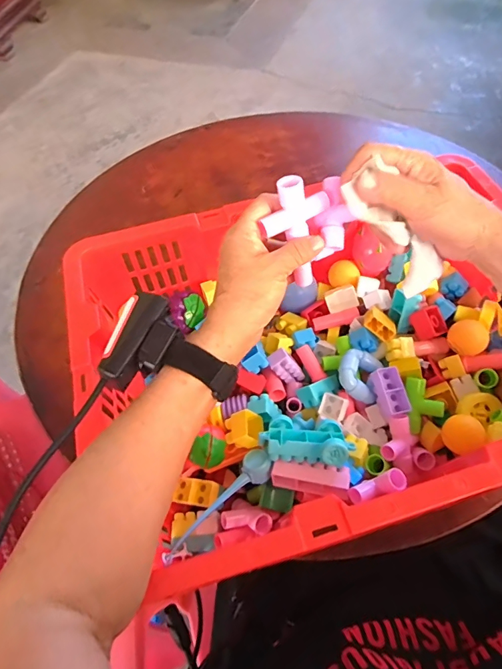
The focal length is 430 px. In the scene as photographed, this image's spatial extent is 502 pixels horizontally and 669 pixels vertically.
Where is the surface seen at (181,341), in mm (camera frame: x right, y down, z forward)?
(-49, 5, 304)

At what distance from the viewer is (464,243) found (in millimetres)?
317

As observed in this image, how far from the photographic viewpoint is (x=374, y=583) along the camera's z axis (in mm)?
405

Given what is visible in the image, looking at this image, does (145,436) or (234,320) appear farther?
(234,320)

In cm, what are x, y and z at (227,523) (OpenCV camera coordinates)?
(-2.3, 18.0, 40.8)

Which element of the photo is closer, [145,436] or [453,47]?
[145,436]

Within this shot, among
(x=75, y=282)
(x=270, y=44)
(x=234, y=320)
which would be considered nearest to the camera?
(x=234, y=320)

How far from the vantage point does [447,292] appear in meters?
0.499

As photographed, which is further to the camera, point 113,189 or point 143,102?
point 143,102

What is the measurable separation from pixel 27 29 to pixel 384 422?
257.0 cm

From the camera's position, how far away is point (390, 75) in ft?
5.631

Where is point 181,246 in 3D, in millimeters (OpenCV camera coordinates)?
(-79, -100, 488)

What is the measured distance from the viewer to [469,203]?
12.01 inches

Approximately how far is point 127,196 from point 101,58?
167.1cm

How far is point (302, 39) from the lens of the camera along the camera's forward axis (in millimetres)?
2111

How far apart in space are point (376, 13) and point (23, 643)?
2.644m

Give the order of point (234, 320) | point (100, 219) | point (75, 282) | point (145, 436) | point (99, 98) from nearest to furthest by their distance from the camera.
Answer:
point (145, 436) → point (234, 320) → point (75, 282) → point (100, 219) → point (99, 98)

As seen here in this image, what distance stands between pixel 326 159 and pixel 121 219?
37.9cm

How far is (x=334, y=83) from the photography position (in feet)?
5.870

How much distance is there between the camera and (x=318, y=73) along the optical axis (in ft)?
6.004

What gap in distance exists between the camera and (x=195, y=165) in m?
0.773

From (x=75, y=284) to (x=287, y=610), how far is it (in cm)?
36.8

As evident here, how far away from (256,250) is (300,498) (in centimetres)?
23.8
